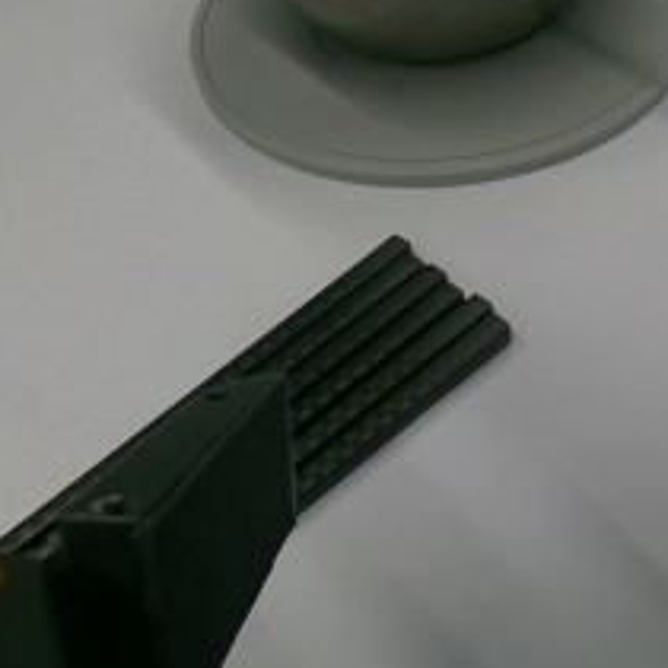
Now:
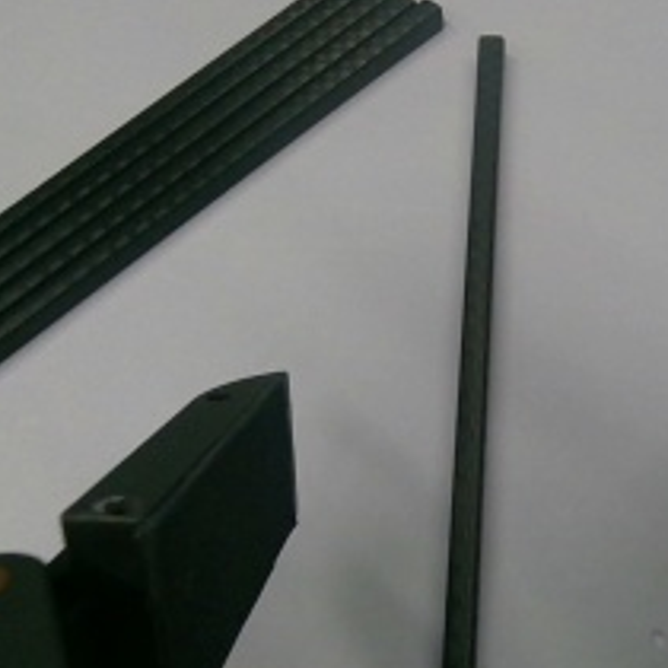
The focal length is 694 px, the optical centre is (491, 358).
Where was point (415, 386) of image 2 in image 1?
out of view
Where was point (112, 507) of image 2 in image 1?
on the gripper
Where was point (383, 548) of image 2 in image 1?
out of view
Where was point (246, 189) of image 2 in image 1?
hidden
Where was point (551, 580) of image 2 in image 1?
out of view
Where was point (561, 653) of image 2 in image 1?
out of view
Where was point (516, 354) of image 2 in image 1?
out of view
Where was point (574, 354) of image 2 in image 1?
out of view
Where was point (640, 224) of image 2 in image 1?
out of view
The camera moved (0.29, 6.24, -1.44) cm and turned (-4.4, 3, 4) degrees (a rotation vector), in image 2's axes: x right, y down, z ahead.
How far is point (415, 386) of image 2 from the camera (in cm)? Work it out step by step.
In image 1: out of view, so can't triangulate
Estimated depth ≈ 12.8 cm
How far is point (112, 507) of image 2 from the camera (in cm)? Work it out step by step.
In image 1: it moves with the camera, so can't triangulate
Estimated depth ≈ 6.1 cm
